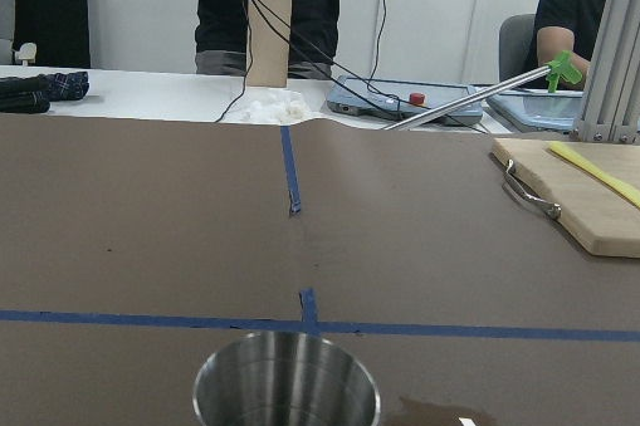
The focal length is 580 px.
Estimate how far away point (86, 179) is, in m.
0.559
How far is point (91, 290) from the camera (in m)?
0.389
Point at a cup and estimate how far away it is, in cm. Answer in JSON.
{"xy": [275, 392], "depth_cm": 17.6}
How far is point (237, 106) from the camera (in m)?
1.155
